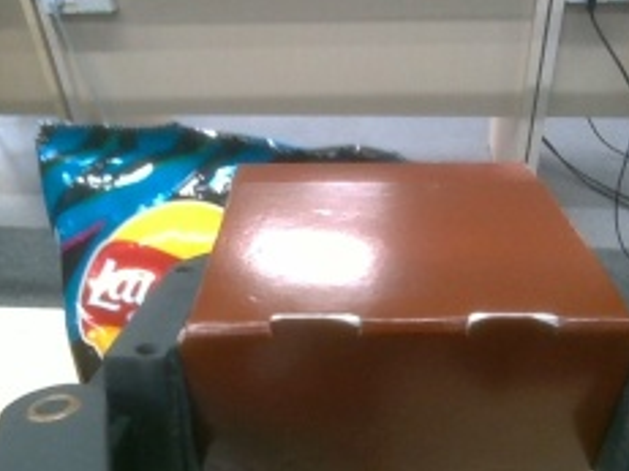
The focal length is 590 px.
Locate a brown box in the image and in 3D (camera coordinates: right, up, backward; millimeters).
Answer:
[407, 363], at (11, -15, -69)

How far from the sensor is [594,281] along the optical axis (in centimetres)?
7.4

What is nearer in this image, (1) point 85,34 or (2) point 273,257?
(2) point 273,257

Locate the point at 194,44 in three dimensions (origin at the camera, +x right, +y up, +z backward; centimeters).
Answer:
(-28.3, 45.2, -142.6)

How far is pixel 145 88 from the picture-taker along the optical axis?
1.50 m

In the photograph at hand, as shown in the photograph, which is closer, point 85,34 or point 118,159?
point 118,159

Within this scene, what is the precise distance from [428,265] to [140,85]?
1.54 m

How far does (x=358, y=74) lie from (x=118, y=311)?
4.407ft

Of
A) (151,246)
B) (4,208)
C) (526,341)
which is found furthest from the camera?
(4,208)

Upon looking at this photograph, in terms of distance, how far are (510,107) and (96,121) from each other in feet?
3.44

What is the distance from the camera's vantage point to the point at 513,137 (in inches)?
59.84

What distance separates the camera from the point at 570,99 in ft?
4.55

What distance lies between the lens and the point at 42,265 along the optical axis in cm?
157.6

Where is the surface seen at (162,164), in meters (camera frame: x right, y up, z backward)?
(-0.045, 0.021, -0.176)

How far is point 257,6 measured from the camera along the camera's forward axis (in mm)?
1365

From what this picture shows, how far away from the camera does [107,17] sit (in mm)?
1401

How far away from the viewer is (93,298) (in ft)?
0.54
